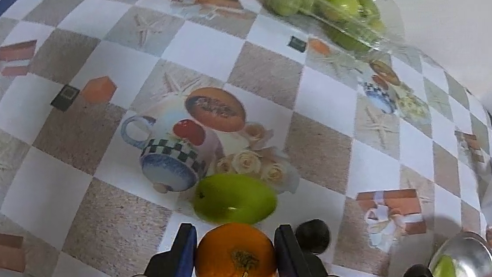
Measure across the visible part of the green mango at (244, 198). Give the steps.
Actual size ≈ 5.7 cm
Edges: (193, 197), (277, 200)
Size in the image = √((277 − 193)² + (200 − 197)²) = 84 px
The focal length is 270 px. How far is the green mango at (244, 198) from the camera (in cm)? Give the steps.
Depth = focal length × actual size ÷ size in the image = 270 × 5.7 ÷ 84 = 18.3 cm
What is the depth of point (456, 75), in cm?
36.0
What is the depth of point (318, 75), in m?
0.267
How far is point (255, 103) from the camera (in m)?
0.236
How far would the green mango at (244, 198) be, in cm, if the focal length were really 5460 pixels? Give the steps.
Depth = focal length × actual size ÷ size in the image = 5460 × 5.7 ÷ 84 = 370.5 cm
